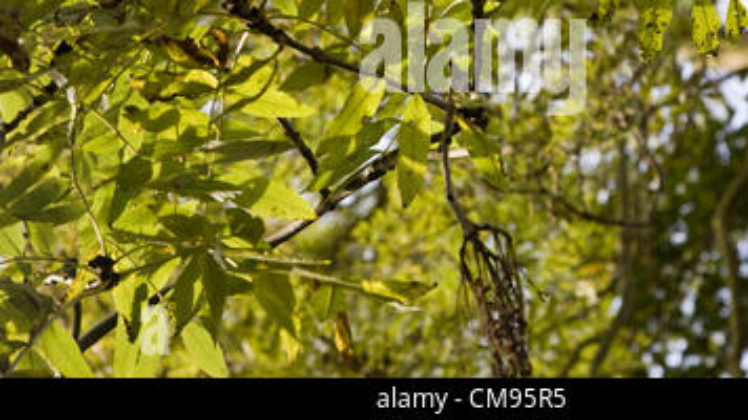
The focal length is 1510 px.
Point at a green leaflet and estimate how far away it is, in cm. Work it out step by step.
Location: (412, 148)
Edges: (406, 206), (419, 95)
Span in the image = √((419 − 406)² + (206 − 95)²) = 112 px
Real span ≈ 8.0 cm
Distance = focal length × real span ÷ span in the image = 1510 × 8.0 ÷ 112 = 107.9 cm
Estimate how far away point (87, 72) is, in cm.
98.8
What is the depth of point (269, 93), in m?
1.119
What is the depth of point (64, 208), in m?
1.102
